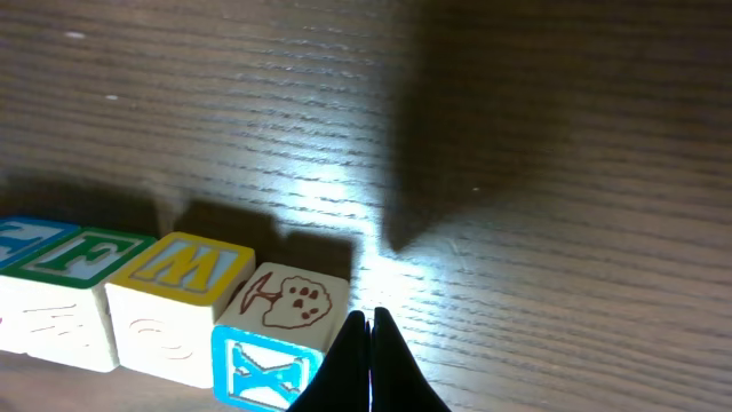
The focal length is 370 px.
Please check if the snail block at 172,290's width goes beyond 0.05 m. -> No.
